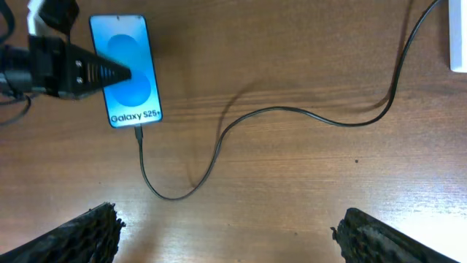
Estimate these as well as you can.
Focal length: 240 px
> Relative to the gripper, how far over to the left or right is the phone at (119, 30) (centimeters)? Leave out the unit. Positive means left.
+16.4
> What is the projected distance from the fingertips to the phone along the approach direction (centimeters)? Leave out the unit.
29.5
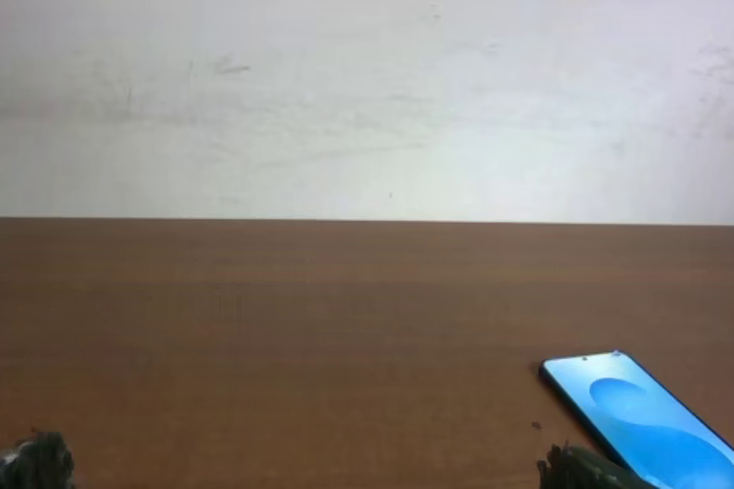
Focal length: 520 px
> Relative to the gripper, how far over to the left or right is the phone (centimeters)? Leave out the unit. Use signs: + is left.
-21.9
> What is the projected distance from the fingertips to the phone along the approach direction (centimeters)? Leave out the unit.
18.5
